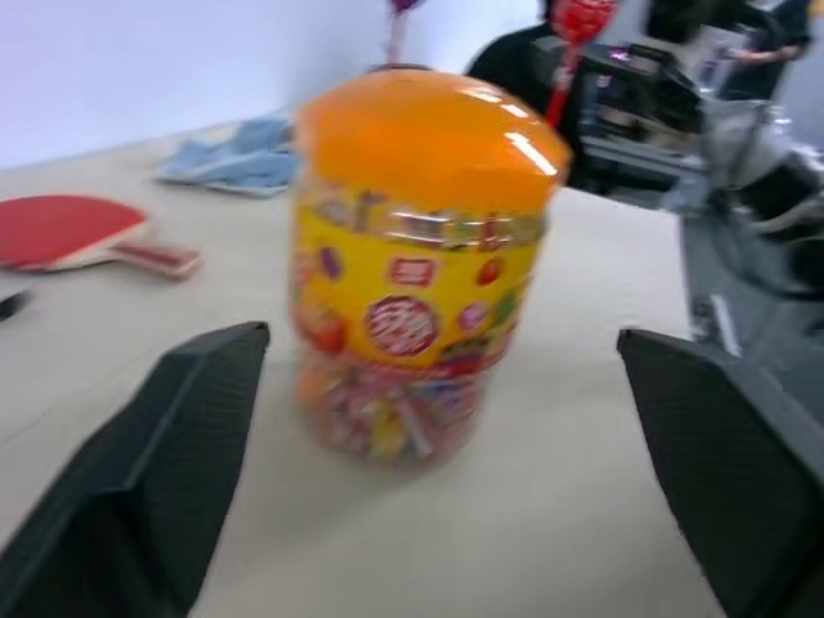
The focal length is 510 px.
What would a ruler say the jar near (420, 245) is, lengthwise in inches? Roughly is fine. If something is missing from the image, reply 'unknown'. Roughly 8 inches
